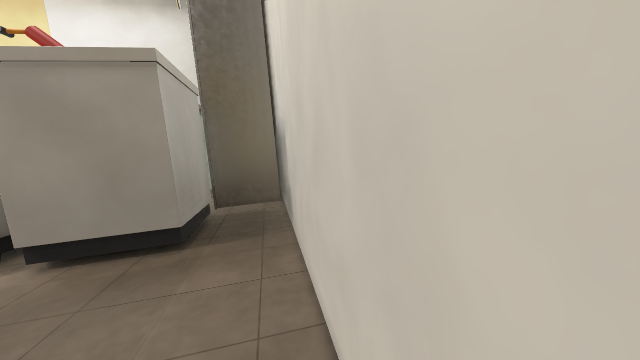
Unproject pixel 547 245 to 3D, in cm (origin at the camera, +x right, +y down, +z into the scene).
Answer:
(9.4, 2.7, 9.8)

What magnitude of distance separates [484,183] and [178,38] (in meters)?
3.755

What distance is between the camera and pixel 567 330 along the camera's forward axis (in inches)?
3.72

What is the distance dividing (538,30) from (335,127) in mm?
291

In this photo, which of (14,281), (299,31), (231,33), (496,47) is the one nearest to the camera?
(496,47)

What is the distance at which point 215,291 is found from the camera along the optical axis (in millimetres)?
844

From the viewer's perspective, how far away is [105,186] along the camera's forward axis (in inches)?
44.61

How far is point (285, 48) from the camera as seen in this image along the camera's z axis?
924 millimetres

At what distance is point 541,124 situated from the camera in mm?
96

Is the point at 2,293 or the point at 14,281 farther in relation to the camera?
the point at 14,281

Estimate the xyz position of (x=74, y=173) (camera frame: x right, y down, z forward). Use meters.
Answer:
(-1.138, -0.030, 1.101)

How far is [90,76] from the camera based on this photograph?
3.524ft

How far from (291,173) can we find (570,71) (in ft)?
3.803

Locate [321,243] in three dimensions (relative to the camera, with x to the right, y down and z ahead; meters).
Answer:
(0.004, 0.160, 0.597)

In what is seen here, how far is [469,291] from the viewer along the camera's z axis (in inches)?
5.58

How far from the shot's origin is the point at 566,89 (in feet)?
0.286

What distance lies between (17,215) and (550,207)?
69.36 inches

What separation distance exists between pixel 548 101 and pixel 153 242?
1510 mm

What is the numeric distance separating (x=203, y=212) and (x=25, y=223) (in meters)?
0.795

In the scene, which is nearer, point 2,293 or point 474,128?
point 474,128

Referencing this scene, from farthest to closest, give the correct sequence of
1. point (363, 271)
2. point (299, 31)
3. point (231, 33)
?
point (231, 33)
point (299, 31)
point (363, 271)

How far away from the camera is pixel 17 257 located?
52.53 inches

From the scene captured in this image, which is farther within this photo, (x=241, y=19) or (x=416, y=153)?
(x=241, y=19)
